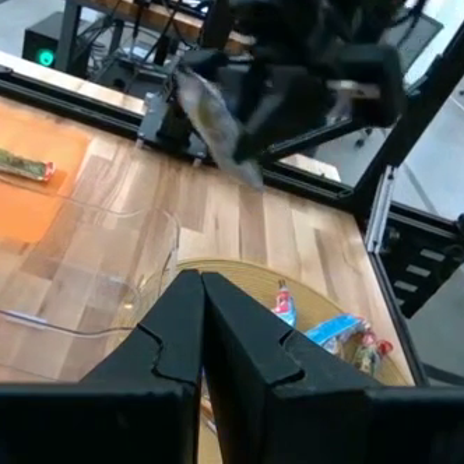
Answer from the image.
How far does the TCP still need to travel forward to reach the level of the bar at pixel (213, 119)? Tell me briefly.
That'd be 10.2 inches.
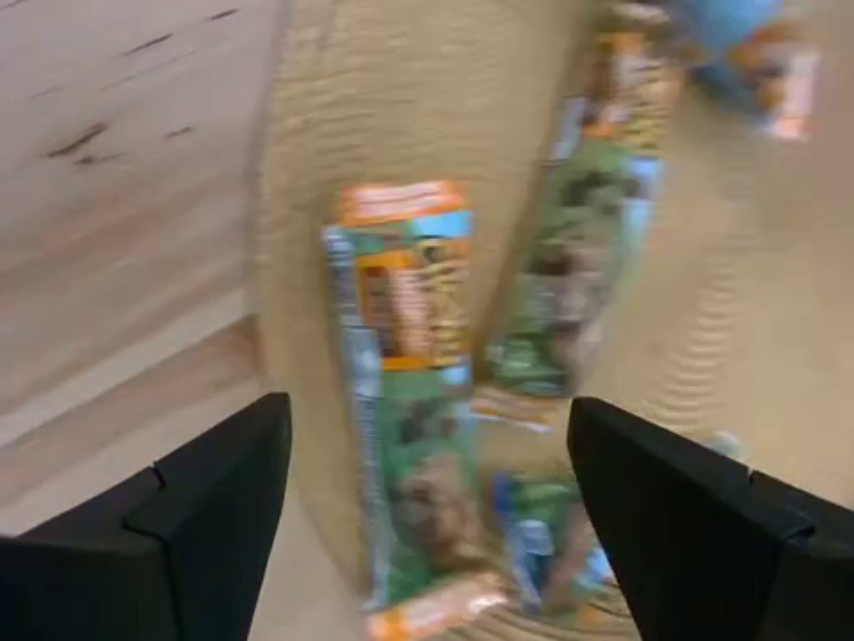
How far does the TCP still need to travel forward to reach the level of the green-orange bar at pixel (411, 428)? Tell me briefly.
That'd be 1.9 inches.
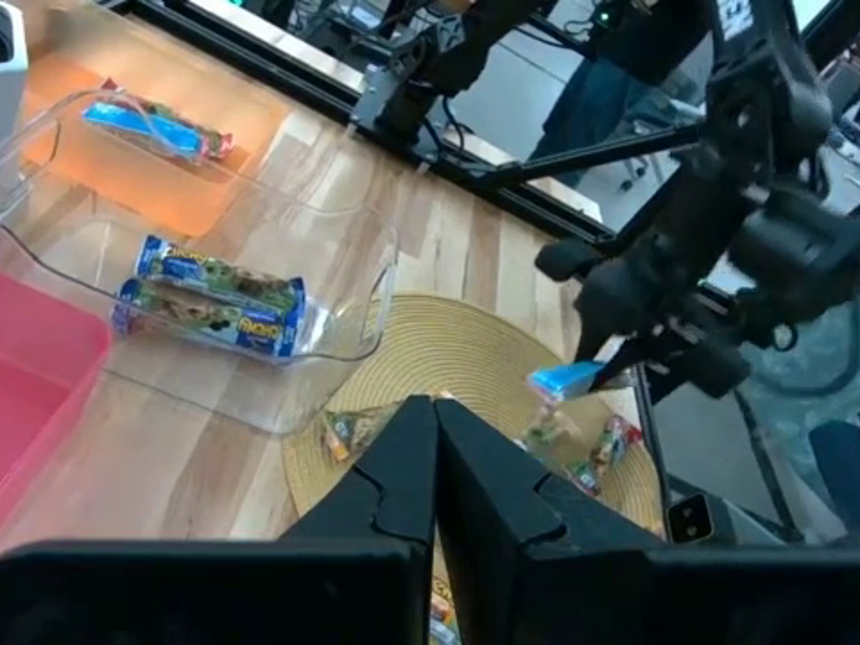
How far does the TCP still need to travel forward to reach the level of the purple-silver bar at pixel (214, 307)? Tell me briefly.
That'd be 12.6 inches.
